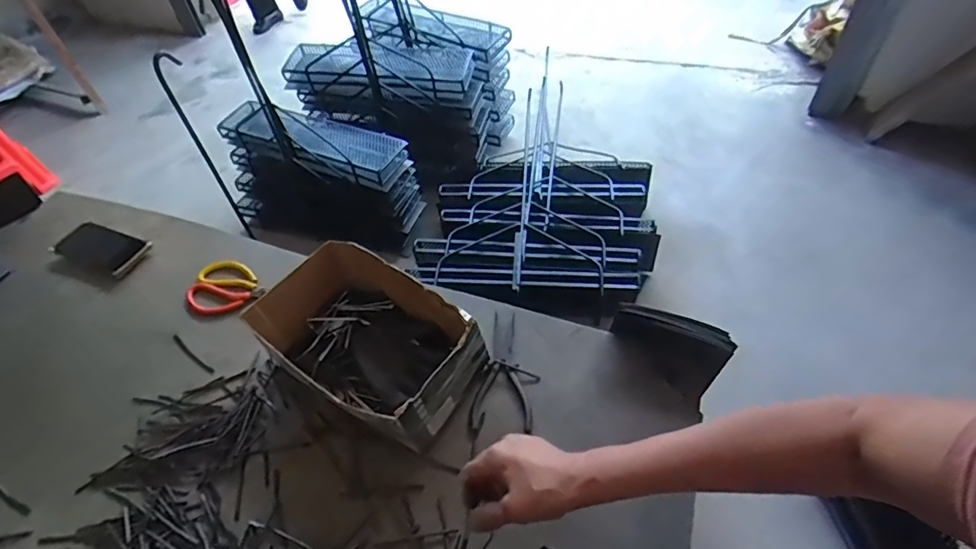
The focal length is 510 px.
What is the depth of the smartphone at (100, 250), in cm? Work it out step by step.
Opposite edges: (50, 249), (151, 243)
True size across the line of sight ≈ 17.7 cm
Size in the image = √((151 − 50)² + (249 − 243)²) = 101 px
Depth = focal length × true size ÷ size in the image = 510 × 17.7 ÷ 101 = 89.4 cm
